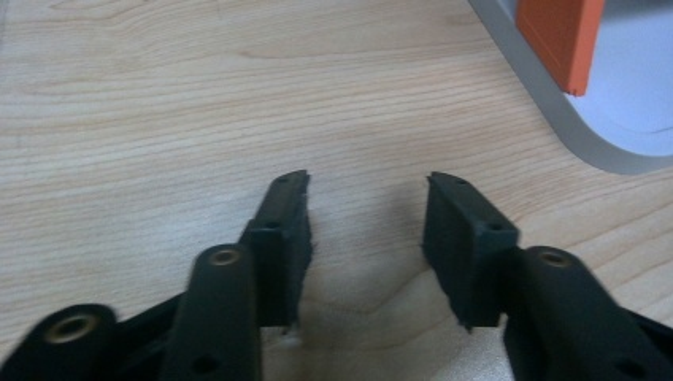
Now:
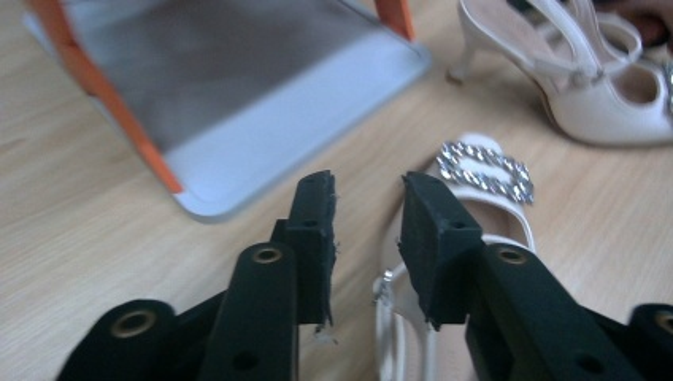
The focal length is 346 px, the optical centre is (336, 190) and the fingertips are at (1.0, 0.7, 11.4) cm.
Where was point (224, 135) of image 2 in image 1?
[645, 34]
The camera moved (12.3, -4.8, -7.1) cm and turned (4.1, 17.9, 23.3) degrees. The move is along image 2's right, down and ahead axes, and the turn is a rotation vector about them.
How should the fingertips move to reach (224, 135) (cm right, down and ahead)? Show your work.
Same point in image 1: (645, 34)
Lens distortion: small
Without the rotation = (645, 34) rotated by (-4.1, -17.9, -23.3) degrees = (424, 16)
Shift in x = 424 - 224 = 200 px
Pixels from centre = 424 - 336 = 88 px
Depth = (focal length * move right - pixels from centre * move ahead) / shift = (346 * 12.3 - 88 * (-7.1)) / 200 = (4255.8 - (-624.8)) / 200 = 4880.6 / 200 = 24.4 cm
Right of the camera = (x - centre x) * depth / focal length = (224 - 336) * 24.4 / 346 = -7.9 cm
Down from the camera = (y - centre y) * depth / focal length = (135 - 190) * 24.4 / 346 = -3.9 cm
Offset = (right, down, depth) - fingertips = (-7.9, -3.9, 24.4) - (1.0, 0.7, 11.4) = (-8.9, -4.6, 13.0) cm
Is that point where the fingertips would close? no
